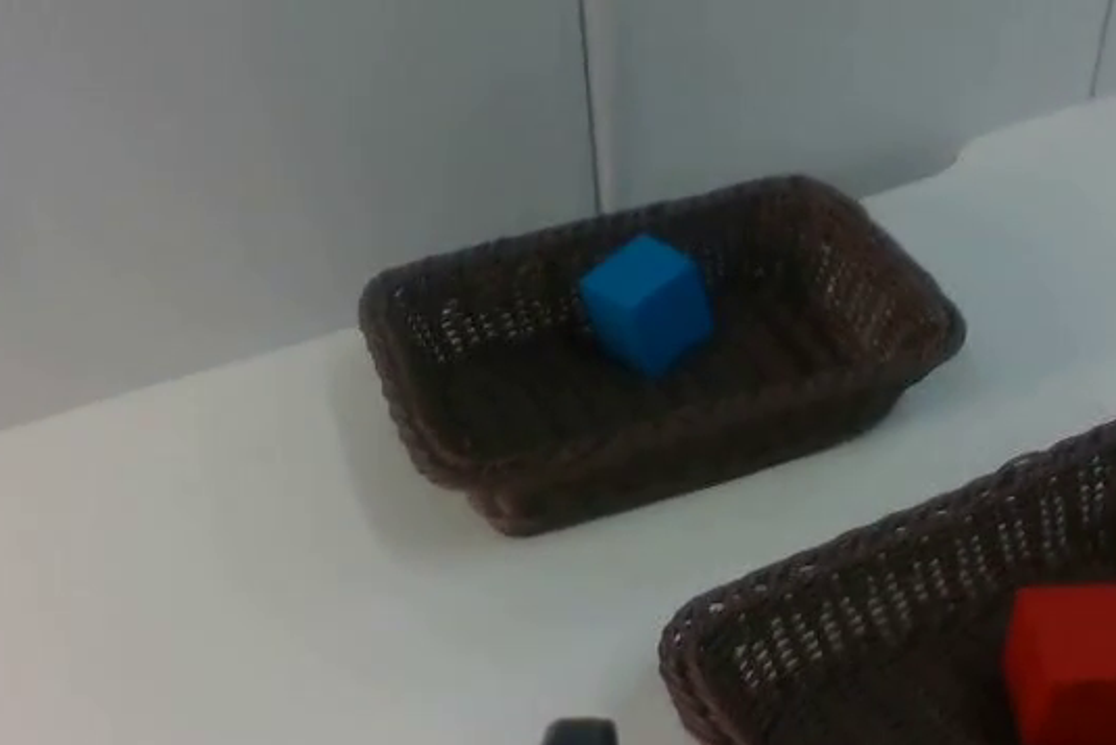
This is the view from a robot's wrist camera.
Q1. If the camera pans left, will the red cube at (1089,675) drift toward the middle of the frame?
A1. no

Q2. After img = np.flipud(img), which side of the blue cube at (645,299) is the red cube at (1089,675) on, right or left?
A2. right

